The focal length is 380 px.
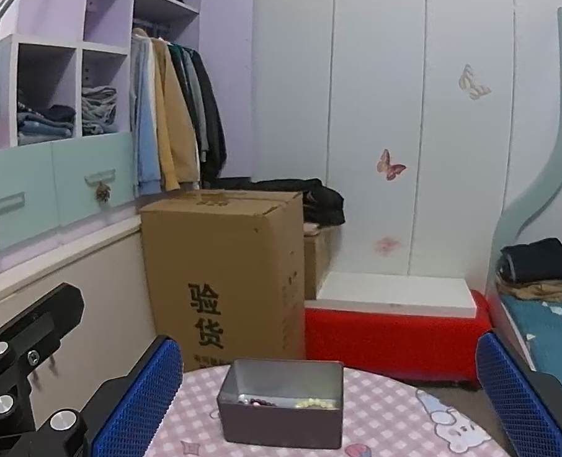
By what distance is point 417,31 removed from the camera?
141.1 cm

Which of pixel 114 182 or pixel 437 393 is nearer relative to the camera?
pixel 114 182

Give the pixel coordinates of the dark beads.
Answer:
(257, 403)

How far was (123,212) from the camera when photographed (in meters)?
1.252

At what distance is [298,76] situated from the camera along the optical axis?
1.612 meters

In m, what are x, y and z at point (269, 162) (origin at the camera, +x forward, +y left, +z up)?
(1.753, 0.055, 0.300)

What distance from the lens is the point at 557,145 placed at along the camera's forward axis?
1.317 m

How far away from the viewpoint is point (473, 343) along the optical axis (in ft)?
4.320

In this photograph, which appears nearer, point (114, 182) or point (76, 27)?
point (76, 27)

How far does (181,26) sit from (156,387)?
1.855m

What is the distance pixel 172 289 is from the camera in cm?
118.7

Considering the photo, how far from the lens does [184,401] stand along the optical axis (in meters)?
0.493

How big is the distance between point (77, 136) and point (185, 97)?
521 mm

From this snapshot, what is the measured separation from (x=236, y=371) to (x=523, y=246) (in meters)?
1.408

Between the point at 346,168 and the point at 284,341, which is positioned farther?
the point at 346,168

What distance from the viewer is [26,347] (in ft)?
0.346

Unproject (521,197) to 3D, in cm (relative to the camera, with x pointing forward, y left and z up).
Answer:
(143.1, -104.0, 14.0)

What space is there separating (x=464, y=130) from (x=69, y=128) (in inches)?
58.67
